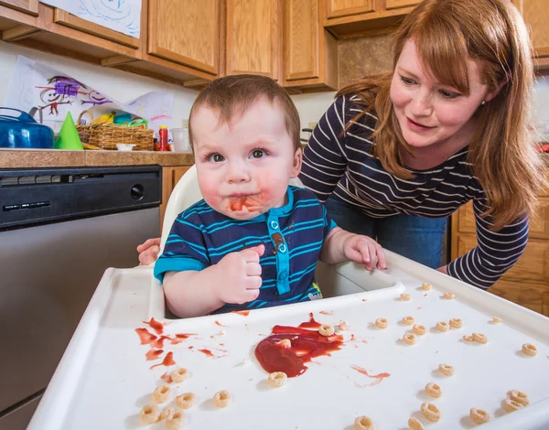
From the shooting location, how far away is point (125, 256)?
5.11 feet

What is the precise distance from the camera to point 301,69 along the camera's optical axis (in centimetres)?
285

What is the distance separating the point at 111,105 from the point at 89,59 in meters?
0.26

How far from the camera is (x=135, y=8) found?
204 cm

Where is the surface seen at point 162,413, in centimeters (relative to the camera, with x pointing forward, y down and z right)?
(31, 16, -9)

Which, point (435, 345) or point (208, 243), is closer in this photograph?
point (435, 345)

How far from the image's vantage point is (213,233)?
2.29 ft

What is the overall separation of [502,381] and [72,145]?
1.71 metres

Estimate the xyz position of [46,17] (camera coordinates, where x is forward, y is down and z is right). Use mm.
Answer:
(1642, -832, -963)

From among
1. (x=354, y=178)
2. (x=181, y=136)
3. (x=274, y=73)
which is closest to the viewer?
(x=354, y=178)

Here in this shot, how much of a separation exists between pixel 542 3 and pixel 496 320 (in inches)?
96.4

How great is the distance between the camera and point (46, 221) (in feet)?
4.07

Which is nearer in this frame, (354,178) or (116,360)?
(116,360)

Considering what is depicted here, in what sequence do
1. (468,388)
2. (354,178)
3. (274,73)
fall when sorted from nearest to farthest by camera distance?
(468,388) < (354,178) < (274,73)

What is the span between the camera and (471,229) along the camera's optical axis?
218 centimetres

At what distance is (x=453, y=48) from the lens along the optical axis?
68 cm

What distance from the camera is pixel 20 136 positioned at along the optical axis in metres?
1.33

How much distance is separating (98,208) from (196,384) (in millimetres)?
1233

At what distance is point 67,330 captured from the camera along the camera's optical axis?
1365 mm

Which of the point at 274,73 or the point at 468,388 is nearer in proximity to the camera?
the point at 468,388

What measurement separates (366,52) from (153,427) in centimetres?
310

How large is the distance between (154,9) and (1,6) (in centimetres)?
85

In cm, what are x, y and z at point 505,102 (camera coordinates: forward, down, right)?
(80, -23, 48)
